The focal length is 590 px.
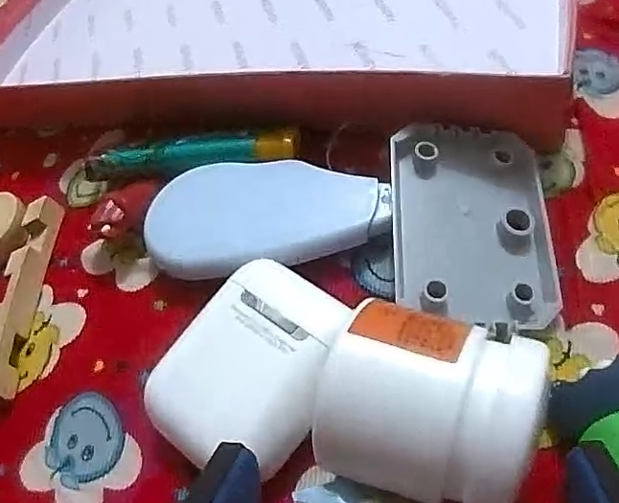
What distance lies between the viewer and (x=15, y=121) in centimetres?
24.2

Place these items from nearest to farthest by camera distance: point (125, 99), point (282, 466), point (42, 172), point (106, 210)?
point (282, 466) < point (106, 210) < point (125, 99) < point (42, 172)

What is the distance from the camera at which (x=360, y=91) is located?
173 millimetres

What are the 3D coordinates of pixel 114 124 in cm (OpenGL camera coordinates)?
(-7.9, 5.1, -22.5)

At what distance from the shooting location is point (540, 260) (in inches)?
5.93

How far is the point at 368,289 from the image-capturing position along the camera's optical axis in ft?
0.538

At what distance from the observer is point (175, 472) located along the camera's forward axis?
147 millimetres

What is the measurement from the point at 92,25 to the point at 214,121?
0.140 meters

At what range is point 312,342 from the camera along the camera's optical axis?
0.452ft

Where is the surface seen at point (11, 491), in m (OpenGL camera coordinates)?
(-0.094, -0.069, -0.153)

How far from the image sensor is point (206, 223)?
17.4 centimetres

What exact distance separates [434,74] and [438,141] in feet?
0.067

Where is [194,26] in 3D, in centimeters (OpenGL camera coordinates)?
(-5.6, 10.4, -25.7)

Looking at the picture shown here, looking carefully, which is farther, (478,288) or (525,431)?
(478,288)

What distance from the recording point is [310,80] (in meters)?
0.175

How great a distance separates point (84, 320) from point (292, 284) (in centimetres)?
7.7

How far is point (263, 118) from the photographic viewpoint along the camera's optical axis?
0.194 meters

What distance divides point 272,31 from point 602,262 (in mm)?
165

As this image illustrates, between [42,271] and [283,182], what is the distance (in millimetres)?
91

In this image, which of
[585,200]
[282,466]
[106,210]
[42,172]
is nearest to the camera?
[282,466]

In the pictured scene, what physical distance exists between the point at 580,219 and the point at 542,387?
75 millimetres

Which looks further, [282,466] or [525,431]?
[282,466]
